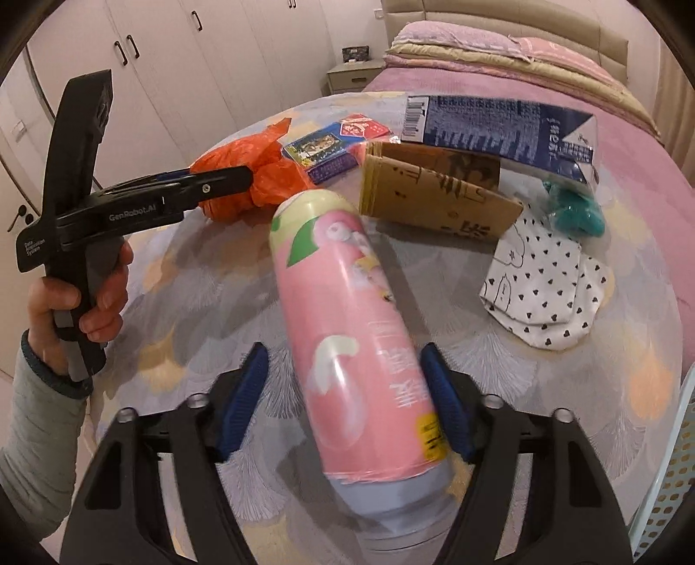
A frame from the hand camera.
Is the surface at [358, 144] further back in the scene than the surface at [400, 393]?
(A) No
(B) Yes
(B) Yes
Is the surface at [238, 290] further back in the scene than the surface at [158, 186]?
(A) Yes
(B) No
(A) Yes
Is the surface at [162, 260] further back in the scene than the surface at [530, 270]?
(A) Yes
(B) No
(A) Yes
Any idea how far the surface at [400, 393] is from the surface at [358, 144]?
(A) 18 centimetres
(B) 7 centimetres
(C) 11 centimetres
(D) 29 centimetres
(A) 18 centimetres
Range to the surface at [223, 343]?
(A) 34 centimetres
(B) 22 centimetres
(C) 15 centimetres
(C) 15 centimetres
